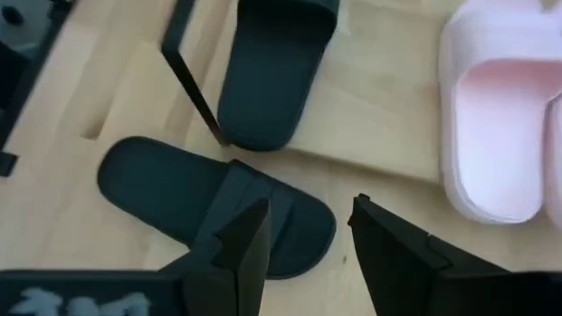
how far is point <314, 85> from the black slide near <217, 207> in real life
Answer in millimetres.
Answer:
~161 millimetres
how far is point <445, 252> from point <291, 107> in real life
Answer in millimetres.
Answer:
~216 millimetres
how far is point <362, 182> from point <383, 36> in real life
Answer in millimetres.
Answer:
~167 millimetres
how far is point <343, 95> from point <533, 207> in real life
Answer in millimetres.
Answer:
~200 millimetres
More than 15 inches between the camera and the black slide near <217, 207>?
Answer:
No
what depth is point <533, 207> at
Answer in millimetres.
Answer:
That's 256 millimetres.
